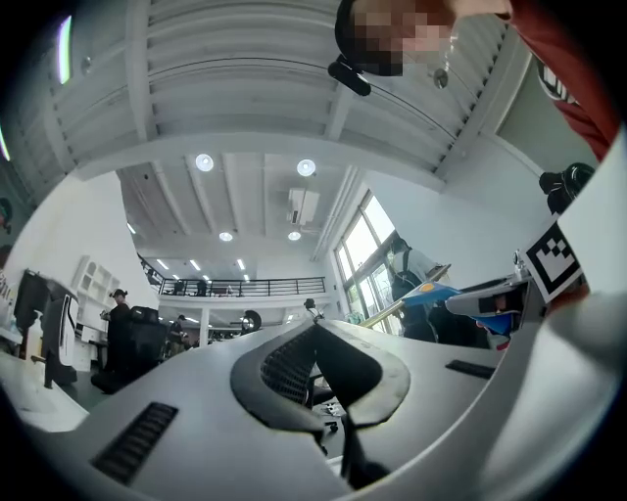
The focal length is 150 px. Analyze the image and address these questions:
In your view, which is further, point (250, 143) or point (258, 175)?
point (258, 175)

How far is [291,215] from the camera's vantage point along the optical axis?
5.388 metres

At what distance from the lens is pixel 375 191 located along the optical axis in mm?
3803

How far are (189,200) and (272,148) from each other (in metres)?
6.521

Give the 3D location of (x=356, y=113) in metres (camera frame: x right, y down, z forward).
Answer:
(0.463, -1.462, 1.239)

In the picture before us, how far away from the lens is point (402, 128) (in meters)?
1.370

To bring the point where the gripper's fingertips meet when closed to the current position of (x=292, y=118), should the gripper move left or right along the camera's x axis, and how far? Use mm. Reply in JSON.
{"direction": "left", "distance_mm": 221}

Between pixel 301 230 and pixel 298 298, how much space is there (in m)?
3.090

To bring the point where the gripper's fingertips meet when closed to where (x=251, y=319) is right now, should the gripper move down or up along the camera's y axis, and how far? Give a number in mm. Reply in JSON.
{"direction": "down", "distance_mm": 538}

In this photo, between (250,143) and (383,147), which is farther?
(383,147)

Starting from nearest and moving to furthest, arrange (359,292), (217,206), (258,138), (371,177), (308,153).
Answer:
(258,138) → (308,153) → (371,177) → (359,292) → (217,206)

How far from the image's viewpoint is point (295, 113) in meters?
1.191

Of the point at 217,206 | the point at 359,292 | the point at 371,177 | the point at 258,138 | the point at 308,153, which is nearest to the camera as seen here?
the point at 258,138

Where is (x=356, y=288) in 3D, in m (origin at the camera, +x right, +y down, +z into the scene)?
(1.511, 1.381, 5.021)

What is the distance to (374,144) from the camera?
151.0cm

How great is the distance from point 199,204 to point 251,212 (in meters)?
2.424

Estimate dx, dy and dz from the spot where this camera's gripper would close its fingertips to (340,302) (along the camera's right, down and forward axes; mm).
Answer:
(1073, 2086, 5529)

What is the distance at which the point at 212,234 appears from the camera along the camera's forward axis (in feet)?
22.485

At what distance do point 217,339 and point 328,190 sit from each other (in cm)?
783.4

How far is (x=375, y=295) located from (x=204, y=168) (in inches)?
249.81

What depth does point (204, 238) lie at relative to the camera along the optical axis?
6620 mm

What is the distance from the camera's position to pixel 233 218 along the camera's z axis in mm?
6619

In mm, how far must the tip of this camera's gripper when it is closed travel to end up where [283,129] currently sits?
1682

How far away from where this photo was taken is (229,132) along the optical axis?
103.0cm

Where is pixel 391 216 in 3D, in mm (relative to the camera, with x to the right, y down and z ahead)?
(1848, -766, 3233)

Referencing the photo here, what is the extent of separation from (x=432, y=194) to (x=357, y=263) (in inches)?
137.32

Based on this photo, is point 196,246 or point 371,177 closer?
point 371,177
